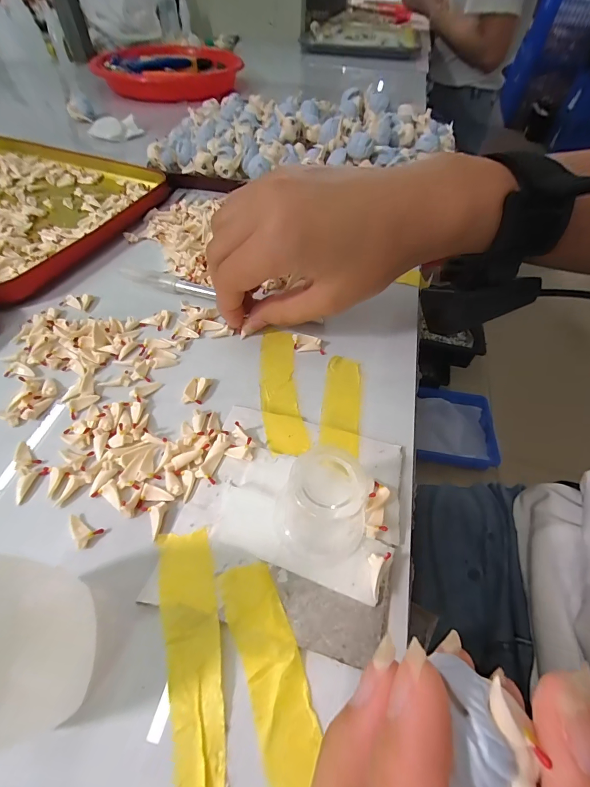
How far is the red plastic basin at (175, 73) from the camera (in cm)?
55.0
